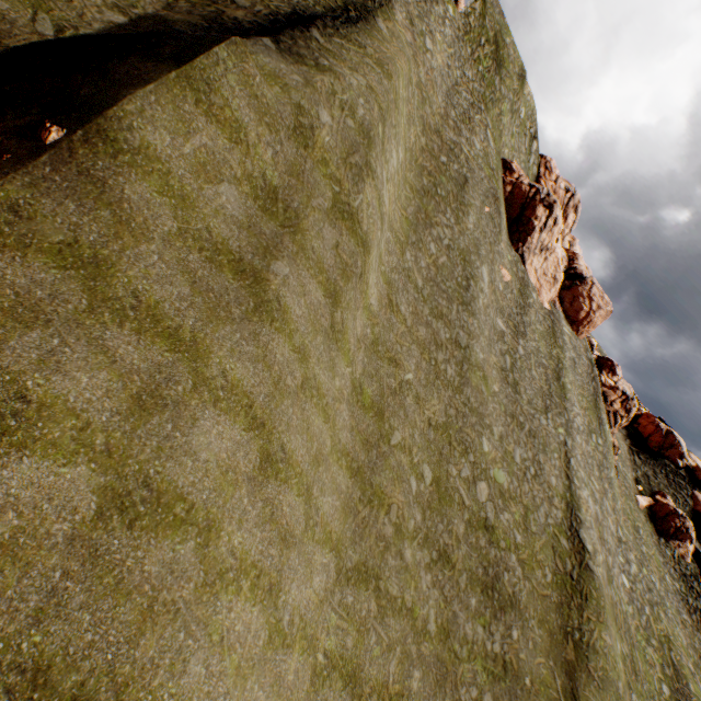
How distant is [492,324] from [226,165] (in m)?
26.1

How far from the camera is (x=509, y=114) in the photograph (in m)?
46.8

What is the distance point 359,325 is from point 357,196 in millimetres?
6097

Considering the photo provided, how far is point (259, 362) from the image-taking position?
1123 centimetres

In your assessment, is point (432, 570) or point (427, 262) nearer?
point (432, 570)

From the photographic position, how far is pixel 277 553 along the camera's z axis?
10867 mm

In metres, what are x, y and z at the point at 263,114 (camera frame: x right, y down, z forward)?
(-3.19, -8.64, 12.83)

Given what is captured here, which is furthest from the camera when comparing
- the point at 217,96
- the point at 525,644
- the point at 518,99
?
the point at 518,99

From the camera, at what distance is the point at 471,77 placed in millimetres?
39500

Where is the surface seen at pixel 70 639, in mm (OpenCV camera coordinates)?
(-5386, 5555, 6746)

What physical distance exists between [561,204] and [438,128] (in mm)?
39923

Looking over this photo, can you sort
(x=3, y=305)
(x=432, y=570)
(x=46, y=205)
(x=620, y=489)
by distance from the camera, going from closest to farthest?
(x=3, y=305) → (x=46, y=205) → (x=432, y=570) → (x=620, y=489)

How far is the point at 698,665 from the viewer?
3638 cm

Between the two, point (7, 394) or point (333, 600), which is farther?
point (333, 600)

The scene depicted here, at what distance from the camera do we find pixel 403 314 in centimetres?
2202

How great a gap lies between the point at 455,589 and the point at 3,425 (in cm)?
2120

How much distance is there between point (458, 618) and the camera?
61.8 ft

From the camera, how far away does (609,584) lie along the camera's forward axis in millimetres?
29781

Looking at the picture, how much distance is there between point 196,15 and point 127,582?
22.4 m

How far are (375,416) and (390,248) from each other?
1033cm

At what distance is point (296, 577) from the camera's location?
38.0ft

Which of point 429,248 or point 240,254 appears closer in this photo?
point 240,254

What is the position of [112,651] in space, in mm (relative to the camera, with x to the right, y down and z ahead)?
(-4811, 6072, 7078)
